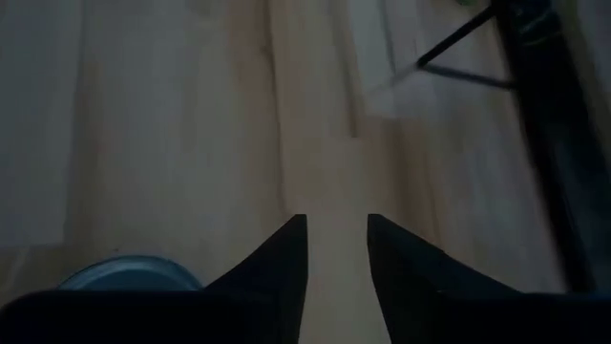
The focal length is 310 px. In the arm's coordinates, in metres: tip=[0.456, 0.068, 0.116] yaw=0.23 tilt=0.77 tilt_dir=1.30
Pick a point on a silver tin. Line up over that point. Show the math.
Silver tin: pixel (124, 272)
Where the gripper would land: (248, 247)
Error right in the picture: about -0.072 m
Error up in the picture: about -0.017 m
Picture right, in the arm's axes = (cos(yaw), sin(yaw)) = (cos(0.23), sin(0.23)) = (0.974, 0.228)
Picture up, in the arm's axes = (-sin(yaw), cos(yaw)) = (-0.228, 0.974)
Move = error right * picture right + error up * picture up = -0.072 * (0.974, 0.228) + (-0.017) * (-0.228, 0.974) = (-0.066, -0.033) m
Target = tip + move = (0.456, 0.068) + (-0.066, -0.033) = (0.390, 0.035) m
Distance to move = sqrt((-0.066)^2 + (-0.033)^2) = 0.074 m
Lined up to begin with (within 0.02 m)? 0.074 >= 0.02, so no
